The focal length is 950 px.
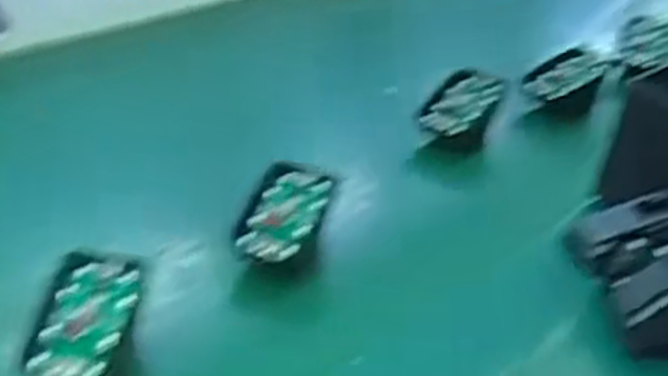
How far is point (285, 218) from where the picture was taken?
521 mm

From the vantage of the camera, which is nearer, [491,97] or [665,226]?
[665,226]

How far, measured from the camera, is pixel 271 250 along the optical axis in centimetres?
50.2

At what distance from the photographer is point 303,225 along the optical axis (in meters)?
0.520

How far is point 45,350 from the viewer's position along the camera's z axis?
420mm

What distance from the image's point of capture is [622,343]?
48.5 cm

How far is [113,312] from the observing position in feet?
1.408

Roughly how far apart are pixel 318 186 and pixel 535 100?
0.857 feet

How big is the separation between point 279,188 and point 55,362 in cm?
16.8

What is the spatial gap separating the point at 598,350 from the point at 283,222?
17.8 centimetres

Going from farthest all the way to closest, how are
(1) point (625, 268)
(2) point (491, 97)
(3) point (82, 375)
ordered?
(2) point (491, 97), (1) point (625, 268), (3) point (82, 375)

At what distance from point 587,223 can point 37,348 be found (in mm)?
312

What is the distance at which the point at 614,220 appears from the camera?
21.69 inches

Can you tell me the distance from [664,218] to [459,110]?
0.174m

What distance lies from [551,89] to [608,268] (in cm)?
23.2

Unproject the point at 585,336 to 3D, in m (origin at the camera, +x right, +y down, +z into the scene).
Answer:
(0.129, 0.076, 0.489)

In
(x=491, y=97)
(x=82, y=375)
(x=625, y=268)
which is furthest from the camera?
(x=491, y=97)

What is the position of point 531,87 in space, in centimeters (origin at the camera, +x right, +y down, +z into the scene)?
(15.2, -7.7, 73.3)

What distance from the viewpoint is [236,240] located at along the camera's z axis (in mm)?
513

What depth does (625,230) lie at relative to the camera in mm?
538

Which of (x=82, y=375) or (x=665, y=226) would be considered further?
(x=665, y=226)

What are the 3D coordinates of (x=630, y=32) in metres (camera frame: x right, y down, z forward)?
(0.269, -0.142, 0.867)
